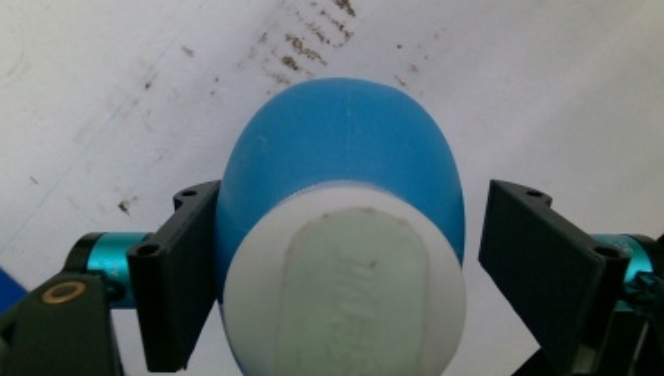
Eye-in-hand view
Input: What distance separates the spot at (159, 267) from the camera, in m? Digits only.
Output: 0.071
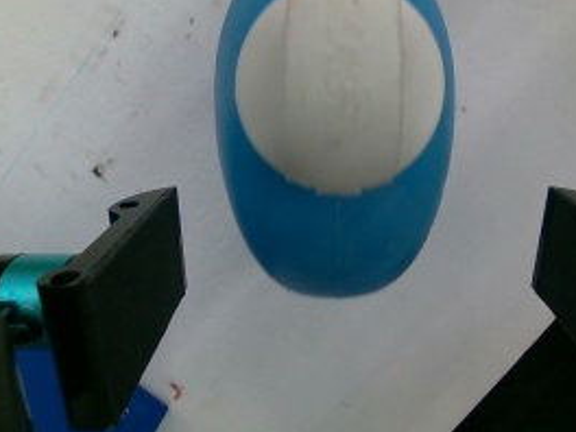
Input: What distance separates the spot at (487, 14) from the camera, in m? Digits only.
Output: 0.243
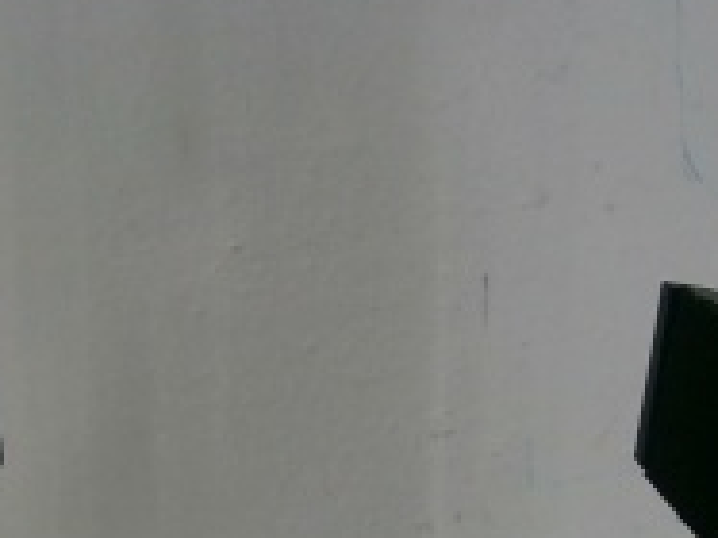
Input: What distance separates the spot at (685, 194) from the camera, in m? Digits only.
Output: 0.257
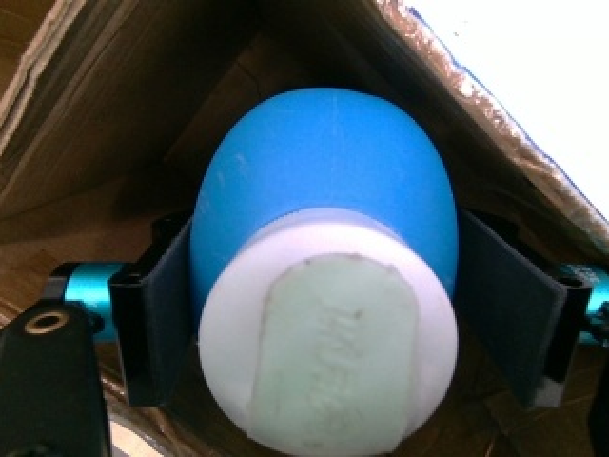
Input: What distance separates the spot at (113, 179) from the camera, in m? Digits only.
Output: 0.165
